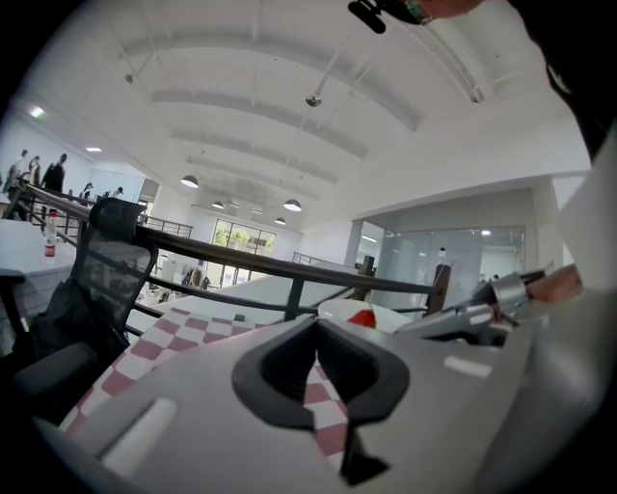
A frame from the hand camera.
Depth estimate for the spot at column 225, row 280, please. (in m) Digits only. 4.943
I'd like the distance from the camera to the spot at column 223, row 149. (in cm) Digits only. 316.5
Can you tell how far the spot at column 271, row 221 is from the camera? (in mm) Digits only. 5391
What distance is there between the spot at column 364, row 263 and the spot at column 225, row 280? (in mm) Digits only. 4935
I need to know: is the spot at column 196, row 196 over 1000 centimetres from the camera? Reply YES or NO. NO
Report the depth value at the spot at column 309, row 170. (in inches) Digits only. 150.4
